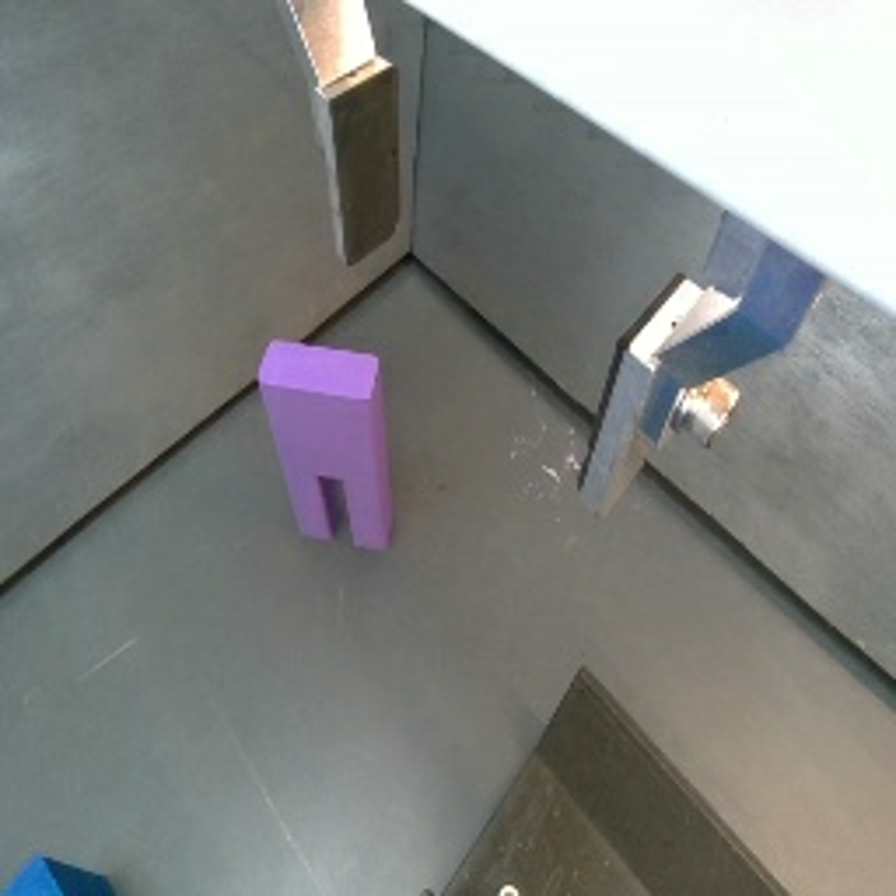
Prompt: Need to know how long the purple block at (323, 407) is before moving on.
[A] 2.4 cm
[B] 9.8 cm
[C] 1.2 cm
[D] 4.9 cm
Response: B

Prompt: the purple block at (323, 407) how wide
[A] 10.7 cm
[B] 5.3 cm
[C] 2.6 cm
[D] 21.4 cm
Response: B

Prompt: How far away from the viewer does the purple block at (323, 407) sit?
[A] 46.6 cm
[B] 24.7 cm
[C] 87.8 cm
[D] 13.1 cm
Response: B

